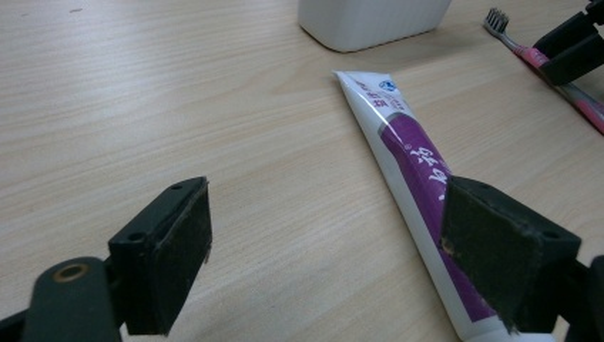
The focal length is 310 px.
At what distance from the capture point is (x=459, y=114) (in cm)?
22.6

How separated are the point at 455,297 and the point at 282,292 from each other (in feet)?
0.23

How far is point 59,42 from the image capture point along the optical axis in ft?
0.69

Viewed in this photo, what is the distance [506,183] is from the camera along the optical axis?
18.8 centimetres

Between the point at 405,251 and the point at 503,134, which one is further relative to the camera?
the point at 503,134

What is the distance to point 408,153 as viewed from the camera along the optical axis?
156 millimetres

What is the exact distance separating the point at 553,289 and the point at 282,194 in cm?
11.4

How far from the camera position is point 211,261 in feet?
0.43

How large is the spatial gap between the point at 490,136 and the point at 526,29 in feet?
0.74

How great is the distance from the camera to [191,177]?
6.19 inches

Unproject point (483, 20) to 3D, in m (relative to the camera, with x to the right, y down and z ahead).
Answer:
(0.205, -0.170, 0.346)

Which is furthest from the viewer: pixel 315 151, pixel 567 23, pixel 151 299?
pixel 567 23

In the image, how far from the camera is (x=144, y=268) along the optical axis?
6.1cm

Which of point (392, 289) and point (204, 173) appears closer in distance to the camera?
point (392, 289)

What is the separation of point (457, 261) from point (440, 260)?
0.04 metres

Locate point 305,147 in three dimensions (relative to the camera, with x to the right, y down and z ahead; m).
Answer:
(0.002, -0.014, 0.182)

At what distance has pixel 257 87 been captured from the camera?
210 millimetres
